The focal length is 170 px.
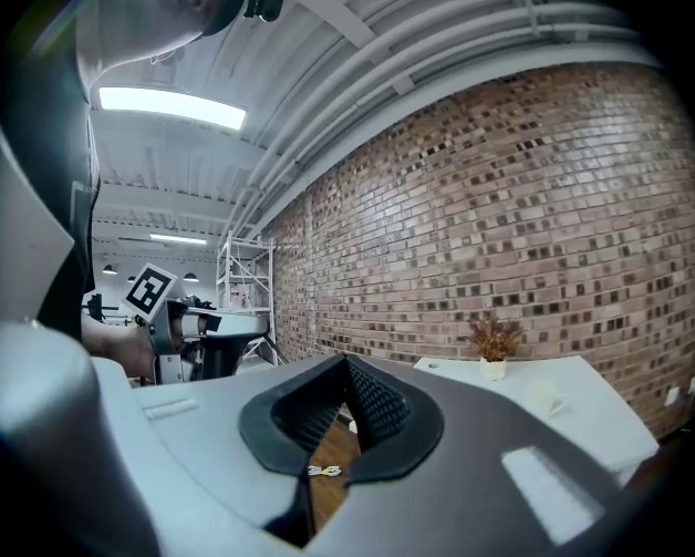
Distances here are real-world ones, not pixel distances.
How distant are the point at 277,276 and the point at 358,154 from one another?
169.9 centimetres

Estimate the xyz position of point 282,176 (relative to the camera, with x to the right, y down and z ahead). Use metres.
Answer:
(-0.821, -1.288, 1.843)

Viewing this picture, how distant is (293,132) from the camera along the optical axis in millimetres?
1361

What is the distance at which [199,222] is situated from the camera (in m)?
2.870

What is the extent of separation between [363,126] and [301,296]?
1712 millimetres

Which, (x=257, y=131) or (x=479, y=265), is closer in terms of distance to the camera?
(x=479, y=265)

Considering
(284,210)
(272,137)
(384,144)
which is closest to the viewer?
(384,144)

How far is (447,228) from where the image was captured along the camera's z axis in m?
0.773

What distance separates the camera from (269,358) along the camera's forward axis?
7.192 ft

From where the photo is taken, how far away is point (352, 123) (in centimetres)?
125.7

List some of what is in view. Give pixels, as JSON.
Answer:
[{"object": "cup", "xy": [543, 395]}]

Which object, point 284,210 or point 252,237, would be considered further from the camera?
point 252,237

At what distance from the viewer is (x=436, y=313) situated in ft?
2.647

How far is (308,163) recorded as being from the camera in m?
1.738

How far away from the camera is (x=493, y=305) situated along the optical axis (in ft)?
2.038

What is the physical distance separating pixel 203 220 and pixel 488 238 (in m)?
4.544

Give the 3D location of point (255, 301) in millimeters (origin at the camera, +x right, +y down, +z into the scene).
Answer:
(-1571, 401, 2628)

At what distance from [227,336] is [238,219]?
10.892 feet
